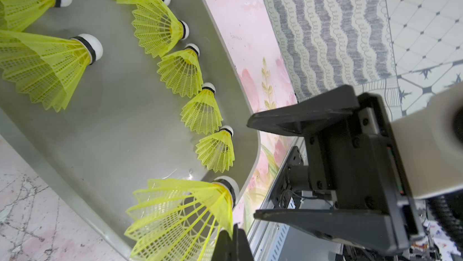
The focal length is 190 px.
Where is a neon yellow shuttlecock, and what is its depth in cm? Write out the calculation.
Position in the image: (31, 68)
Edges: (39, 101), (43, 35)
Apparent size = sqrt((43 - 39)^2 + (101 - 35)^2) = 66 px
Real size: about 6.1 cm
Depth = focal length * real size / apparent size = 190 * 6.1 / 66 = 17.6 cm
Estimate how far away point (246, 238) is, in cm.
8.7
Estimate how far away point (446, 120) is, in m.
0.10
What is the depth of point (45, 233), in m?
0.17
